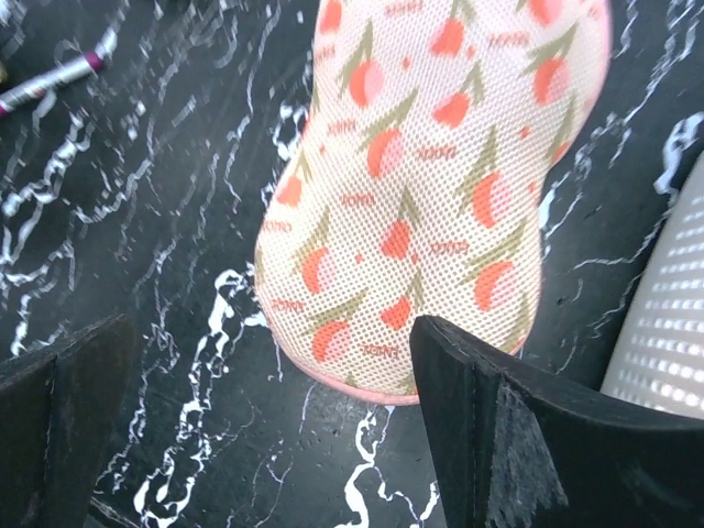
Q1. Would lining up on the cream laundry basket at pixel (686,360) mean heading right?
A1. Yes

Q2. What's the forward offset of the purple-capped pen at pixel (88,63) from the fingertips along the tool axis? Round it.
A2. 31 cm

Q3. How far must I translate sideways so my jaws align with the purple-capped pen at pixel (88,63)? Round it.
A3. 16 cm left

